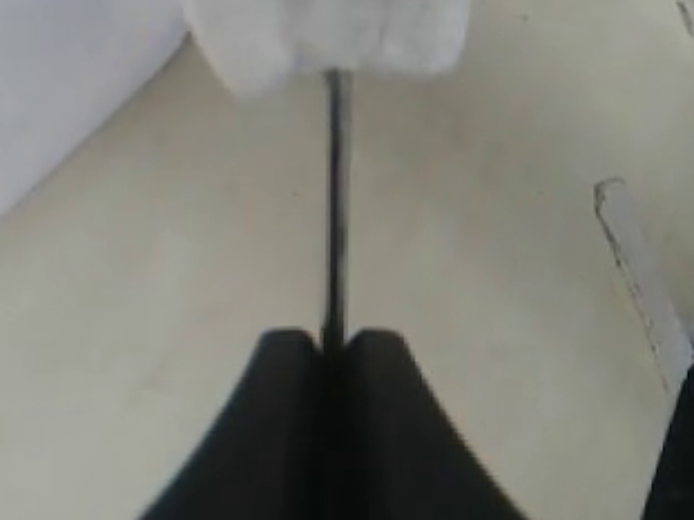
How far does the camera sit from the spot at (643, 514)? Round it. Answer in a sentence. Relative to the camera, the spot at (643, 514) sits at a depth of 0.36 meters.
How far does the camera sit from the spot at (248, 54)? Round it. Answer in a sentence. Relative to the camera, the spot at (248, 54) sits at a depth of 0.11 meters.
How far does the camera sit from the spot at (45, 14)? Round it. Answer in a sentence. Relative to the camera, the spot at (45, 14) sits at a depth of 0.25 meters.
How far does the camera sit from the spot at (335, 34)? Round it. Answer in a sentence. Relative to the camera, the spot at (335, 34) sits at a depth of 0.11 meters.
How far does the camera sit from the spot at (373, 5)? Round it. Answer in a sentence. Relative to the camera, the spot at (373, 5) sits at a depth of 0.11 meters.
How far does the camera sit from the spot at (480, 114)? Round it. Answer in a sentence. Relative to the camera, the spot at (480, 114) sits at a depth of 0.34 meters.
